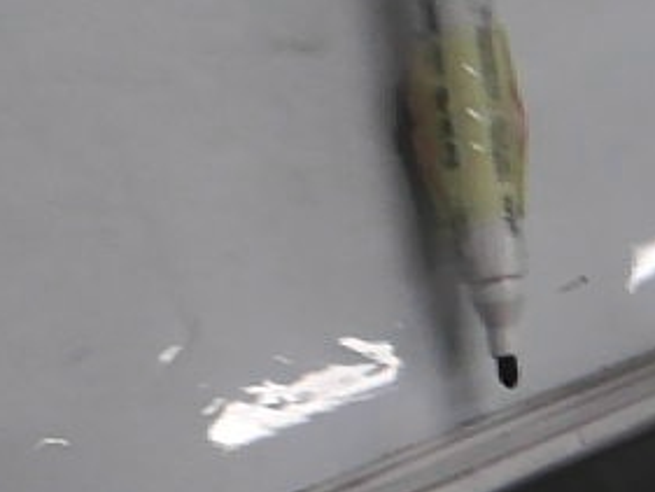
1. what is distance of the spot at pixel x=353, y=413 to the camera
0.271 m
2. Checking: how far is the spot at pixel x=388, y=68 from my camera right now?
0.282 m
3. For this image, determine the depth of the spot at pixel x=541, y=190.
0.293 m
